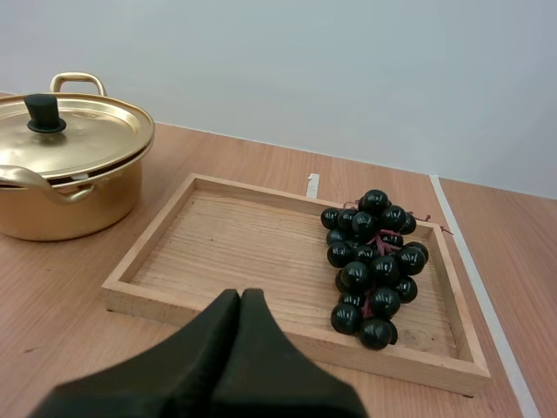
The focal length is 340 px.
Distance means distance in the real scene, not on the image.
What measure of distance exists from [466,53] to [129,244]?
40.9 cm

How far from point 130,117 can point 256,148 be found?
0.583ft

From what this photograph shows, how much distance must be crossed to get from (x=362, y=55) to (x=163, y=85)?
264 mm

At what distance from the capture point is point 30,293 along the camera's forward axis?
242mm

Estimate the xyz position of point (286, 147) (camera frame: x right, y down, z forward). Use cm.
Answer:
(0.9, -9.2, 48.1)

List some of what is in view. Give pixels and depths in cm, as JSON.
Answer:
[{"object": "gold pot", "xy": [61, 166], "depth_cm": 24.8}, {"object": "wooden tray", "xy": [236, 252], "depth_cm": 29.1}]

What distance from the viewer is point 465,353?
22.9 cm

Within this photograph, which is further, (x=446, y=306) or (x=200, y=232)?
(x=200, y=232)

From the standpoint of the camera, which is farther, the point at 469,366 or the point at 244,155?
the point at 244,155

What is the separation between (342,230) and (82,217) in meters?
0.217

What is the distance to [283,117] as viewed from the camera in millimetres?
456

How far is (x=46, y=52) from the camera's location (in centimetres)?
45.5

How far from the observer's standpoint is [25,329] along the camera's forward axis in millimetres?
220

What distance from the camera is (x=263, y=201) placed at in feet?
1.142

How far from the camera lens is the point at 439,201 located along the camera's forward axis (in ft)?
1.369

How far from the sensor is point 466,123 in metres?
0.421

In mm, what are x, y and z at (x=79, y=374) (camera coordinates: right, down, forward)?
(-123, 99, 204)

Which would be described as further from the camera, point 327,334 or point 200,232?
point 200,232
